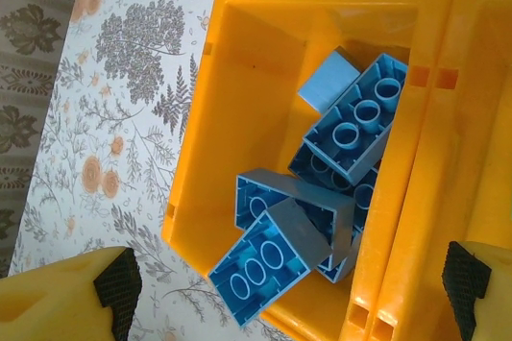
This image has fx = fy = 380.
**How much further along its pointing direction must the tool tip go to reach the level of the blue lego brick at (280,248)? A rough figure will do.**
About 5 cm

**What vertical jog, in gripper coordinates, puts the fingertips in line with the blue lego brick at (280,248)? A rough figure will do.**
5 cm down

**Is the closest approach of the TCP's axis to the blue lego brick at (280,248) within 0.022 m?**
Nope

